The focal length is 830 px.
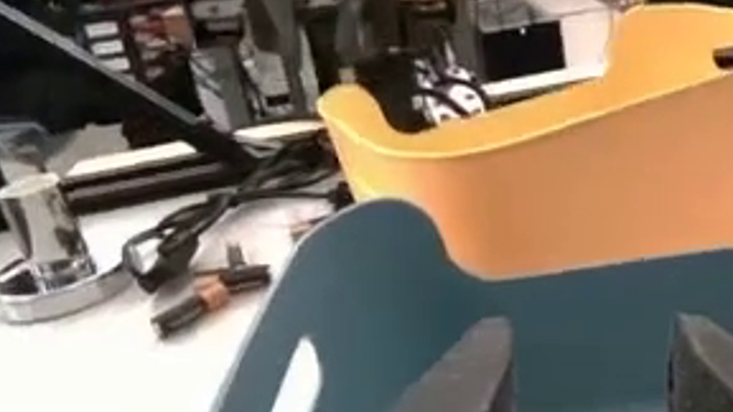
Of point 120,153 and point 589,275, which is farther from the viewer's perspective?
point 120,153

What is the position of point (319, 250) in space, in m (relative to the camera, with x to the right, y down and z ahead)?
(-0.016, 0.016, 0.304)

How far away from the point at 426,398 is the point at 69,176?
29.99 inches

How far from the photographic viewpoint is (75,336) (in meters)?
0.545

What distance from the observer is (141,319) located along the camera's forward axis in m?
0.550

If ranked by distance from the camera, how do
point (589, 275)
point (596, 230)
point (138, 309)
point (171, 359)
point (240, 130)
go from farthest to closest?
point (240, 130) > point (138, 309) > point (171, 359) > point (596, 230) > point (589, 275)

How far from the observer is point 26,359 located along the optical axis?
1.757ft

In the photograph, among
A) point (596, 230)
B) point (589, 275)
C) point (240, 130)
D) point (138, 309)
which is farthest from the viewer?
point (240, 130)

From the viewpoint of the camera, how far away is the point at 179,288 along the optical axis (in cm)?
57.4

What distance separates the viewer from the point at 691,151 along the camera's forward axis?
361 millimetres

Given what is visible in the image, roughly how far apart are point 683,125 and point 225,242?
371 mm

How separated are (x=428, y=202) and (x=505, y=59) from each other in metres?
1.758

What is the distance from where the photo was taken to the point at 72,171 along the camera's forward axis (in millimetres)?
818

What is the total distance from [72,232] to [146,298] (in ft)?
0.255

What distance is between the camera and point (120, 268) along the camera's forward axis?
1.961 feet

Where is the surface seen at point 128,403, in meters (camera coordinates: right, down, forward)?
(-0.122, 0.104, 0.462)

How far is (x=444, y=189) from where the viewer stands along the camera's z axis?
357 millimetres

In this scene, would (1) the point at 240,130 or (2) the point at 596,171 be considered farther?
(1) the point at 240,130

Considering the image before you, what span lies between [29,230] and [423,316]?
360 mm

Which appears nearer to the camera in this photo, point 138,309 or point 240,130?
point 138,309

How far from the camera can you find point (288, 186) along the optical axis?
0.700m

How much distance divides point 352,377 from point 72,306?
1.080 feet

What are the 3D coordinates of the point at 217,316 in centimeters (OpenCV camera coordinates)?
(-8.8, 6.8, 53.0)
